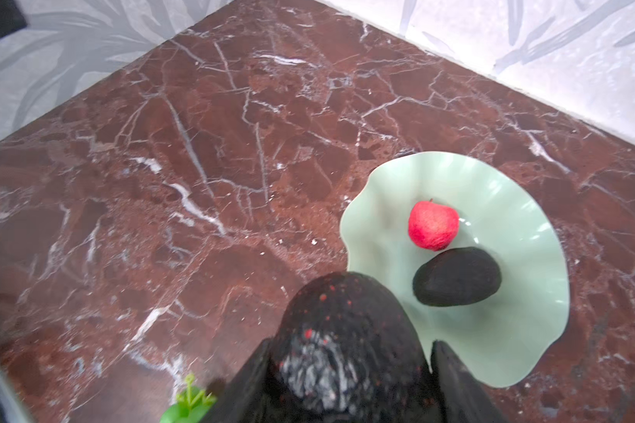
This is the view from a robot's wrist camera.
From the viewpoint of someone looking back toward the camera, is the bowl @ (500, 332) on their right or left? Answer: Left
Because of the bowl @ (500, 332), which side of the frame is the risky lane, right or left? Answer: Right
